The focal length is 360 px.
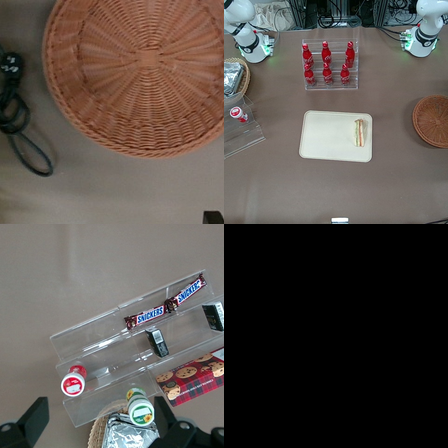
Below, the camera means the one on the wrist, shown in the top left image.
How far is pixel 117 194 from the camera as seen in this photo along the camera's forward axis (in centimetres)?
66.2

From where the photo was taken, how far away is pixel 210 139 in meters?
0.517

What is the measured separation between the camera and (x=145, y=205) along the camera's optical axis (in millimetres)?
660

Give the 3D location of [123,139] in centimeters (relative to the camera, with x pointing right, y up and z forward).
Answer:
(1.8, -4.2, 56.3)

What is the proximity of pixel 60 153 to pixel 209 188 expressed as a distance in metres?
0.263

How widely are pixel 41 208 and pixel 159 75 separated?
0.354m

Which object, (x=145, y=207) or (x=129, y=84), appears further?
(x=145, y=207)

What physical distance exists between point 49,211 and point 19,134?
16.9cm

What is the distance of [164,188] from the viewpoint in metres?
0.637

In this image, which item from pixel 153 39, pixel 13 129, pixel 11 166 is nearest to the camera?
pixel 153 39

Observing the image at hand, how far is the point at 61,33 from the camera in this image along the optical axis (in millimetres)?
513

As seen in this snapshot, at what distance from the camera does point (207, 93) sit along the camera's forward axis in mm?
530

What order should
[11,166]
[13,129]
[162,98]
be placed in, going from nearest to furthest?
[162,98] → [13,129] → [11,166]

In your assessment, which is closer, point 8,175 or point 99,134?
point 99,134

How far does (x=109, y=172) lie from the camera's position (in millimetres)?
645

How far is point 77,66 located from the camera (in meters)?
0.555

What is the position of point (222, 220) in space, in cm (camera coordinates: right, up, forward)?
(4.2, -4.1, 13.5)

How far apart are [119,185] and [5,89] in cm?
25.2

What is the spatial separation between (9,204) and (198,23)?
48.7 cm

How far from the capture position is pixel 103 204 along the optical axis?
677mm

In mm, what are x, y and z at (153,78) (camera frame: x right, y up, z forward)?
(64, 51, 539)

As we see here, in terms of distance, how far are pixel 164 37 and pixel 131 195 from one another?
0.297 m

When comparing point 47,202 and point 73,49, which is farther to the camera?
point 47,202
